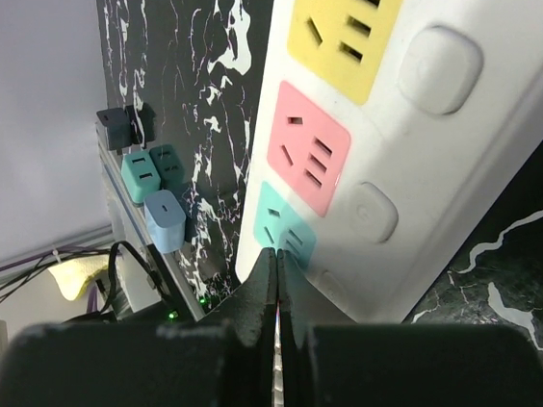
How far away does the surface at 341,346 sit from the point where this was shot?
0.033 m

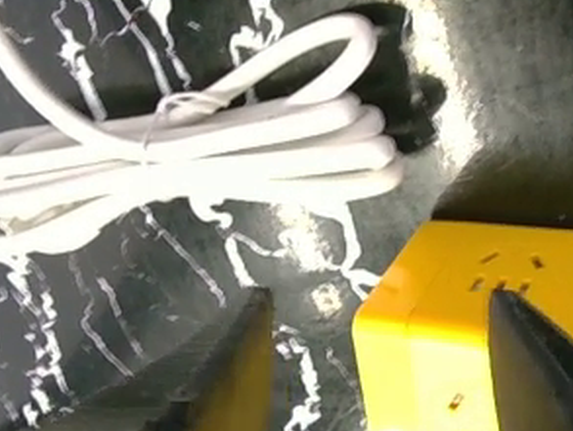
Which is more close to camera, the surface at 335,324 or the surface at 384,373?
the surface at 384,373

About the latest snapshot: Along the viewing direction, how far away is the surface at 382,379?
0.205 m

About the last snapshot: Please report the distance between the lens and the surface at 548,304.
0.187 m

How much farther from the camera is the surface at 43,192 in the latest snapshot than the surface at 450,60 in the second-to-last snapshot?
0.194 m

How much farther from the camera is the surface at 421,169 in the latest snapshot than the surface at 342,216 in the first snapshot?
0.124 m

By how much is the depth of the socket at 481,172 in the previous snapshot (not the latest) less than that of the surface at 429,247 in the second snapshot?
0.148 m

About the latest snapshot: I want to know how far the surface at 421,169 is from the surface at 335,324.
0.077 m

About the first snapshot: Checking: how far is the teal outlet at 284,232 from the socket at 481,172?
0.081 m

